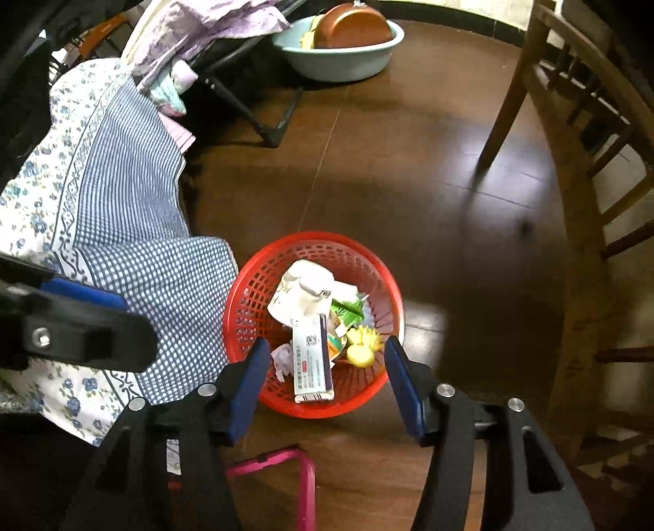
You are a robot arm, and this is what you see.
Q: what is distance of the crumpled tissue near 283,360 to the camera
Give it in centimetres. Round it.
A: 31 cm.
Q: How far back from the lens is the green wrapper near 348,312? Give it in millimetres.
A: 334 mm.
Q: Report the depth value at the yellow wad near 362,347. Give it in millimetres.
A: 294 mm.
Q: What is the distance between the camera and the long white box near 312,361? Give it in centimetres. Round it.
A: 27 cm.
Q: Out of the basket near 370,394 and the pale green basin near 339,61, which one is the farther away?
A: The pale green basin.
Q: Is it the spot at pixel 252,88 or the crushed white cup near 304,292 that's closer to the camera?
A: The crushed white cup near 304,292.
